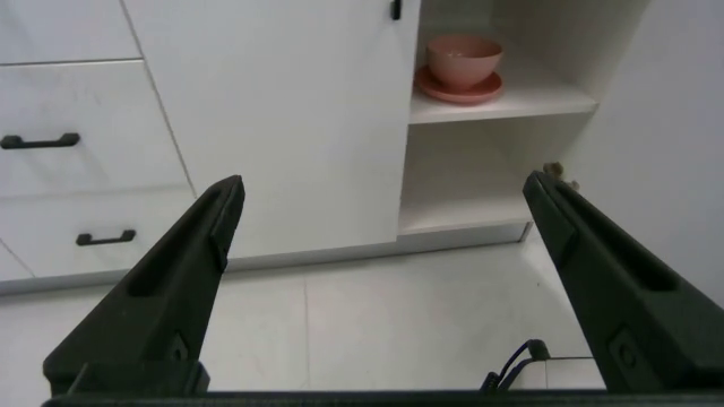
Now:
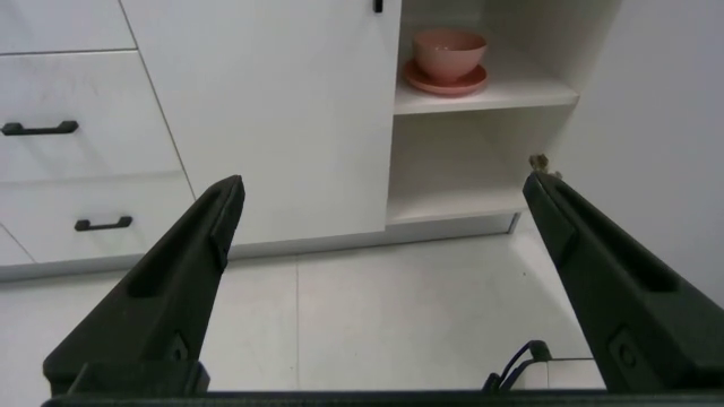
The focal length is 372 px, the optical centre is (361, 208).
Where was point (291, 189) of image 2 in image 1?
[300, 200]
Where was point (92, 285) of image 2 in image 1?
[94, 298]
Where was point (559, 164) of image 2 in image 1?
[575, 173]
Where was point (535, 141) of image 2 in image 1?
[551, 150]
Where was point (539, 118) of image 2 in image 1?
[553, 125]
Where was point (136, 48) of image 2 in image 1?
[141, 57]
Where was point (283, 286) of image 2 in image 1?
[291, 299]
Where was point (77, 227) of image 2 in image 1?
[78, 242]
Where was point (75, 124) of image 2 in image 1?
[77, 137]
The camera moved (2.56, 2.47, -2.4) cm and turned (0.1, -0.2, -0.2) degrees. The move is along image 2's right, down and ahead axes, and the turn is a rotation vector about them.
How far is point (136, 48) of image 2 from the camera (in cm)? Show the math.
In image 1: (141, 57)
Lens distortion: small
Corrected for the turn = (141, 57) rotated by (-0.1, 0.2, 0.2) degrees = (143, 57)
Parallax in y = 57 − 48 = 9 px, too small to triangulate
Depth by eye ≈ 53.9 cm
